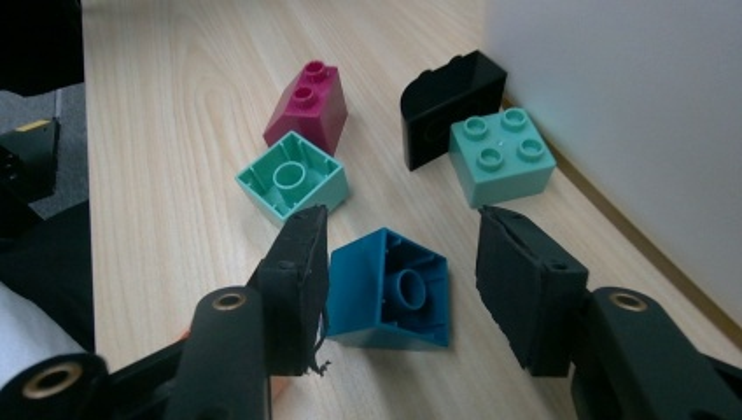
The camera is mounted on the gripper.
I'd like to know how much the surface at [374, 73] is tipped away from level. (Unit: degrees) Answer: approximately 0°
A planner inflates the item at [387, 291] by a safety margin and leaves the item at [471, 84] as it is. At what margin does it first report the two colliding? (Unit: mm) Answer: approximately 45 mm
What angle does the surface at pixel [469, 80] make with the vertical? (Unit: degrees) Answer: approximately 87°
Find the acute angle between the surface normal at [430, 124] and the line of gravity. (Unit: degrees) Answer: approximately 88°
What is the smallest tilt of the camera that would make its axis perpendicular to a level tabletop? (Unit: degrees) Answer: approximately 32°
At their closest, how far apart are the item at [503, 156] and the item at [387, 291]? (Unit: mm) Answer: approximately 29 mm
